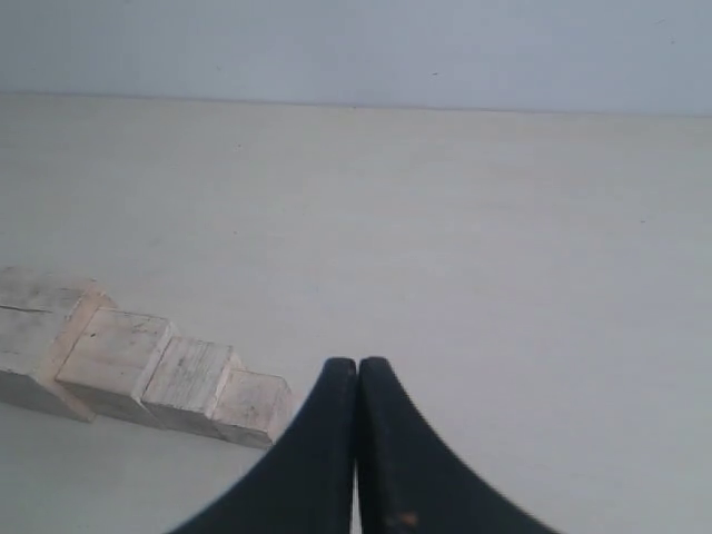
Prompt: Let me know the depth of pixel (254, 160).
1: 83.6 cm
2: 58.4 cm
Response: 2: 58.4 cm

Prompt: Can you tell me which is farther away, pixel (59, 225) or pixel (607, 30)?
1: pixel (59, 225)
2: pixel (607, 30)
Response: 1: pixel (59, 225)

Prompt: Which is at a greater distance from the camera, pixel (21, 327) or pixel (640, 184)?
1: pixel (21, 327)
2: pixel (640, 184)
Response: 2: pixel (640, 184)

Prompt: Is the camera more than 28 cm away from pixel (674, 159)?
1: Yes
2: No
Response: 1: Yes

Prompt: At what distance from the camera does pixel (186, 90) appear?
1: 66.9 cm
2: 15.9 cm
3: 137.0 cm
4: 32.6 cm
Response: 1: 66.9 cm

Prompt: Now find how far pixel (607, 30) is from pixel (674, 159).
1: 8.3 cm
2: 13.3 cm
Response: 2: 13.3 cm

